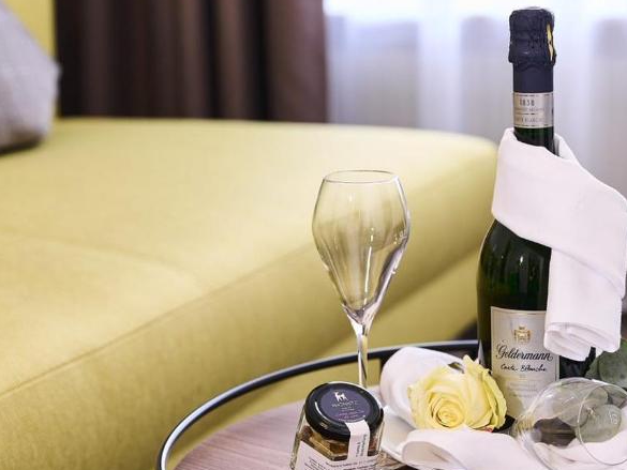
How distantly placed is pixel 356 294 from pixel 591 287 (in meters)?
0.19

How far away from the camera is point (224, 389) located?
1.56 meters

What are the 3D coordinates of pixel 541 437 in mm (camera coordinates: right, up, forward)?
(166, -147, 928)

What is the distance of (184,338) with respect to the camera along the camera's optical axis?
149cm

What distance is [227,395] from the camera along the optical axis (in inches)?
43.2

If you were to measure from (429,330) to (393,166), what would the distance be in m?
0.29

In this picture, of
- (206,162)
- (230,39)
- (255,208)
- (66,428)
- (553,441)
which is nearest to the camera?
(553,441)

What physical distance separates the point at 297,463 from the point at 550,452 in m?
0.19

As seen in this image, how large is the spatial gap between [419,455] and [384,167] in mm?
1230

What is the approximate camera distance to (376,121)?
123 inches

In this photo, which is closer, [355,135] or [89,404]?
[89,404]

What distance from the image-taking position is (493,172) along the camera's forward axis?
2.47m

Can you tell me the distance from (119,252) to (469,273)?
0.98m

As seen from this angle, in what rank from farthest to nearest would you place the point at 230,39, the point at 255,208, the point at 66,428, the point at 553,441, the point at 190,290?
the point at 230,39, the point at 255,208, the point at 190,290, the point at 66,428, the point at 553,441

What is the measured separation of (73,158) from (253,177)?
0.37 meters

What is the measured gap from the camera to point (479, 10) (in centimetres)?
292

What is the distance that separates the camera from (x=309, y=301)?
5.73 feet

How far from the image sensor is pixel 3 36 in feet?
7.62

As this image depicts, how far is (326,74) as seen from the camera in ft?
9.75

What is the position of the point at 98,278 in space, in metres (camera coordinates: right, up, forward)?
(-0.25, -0.05, 1.49)

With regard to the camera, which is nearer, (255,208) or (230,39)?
(255,208)

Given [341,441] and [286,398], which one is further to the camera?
[286,398]

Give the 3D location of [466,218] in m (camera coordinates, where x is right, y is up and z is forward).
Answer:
(0.27, 0.03, 2.29)
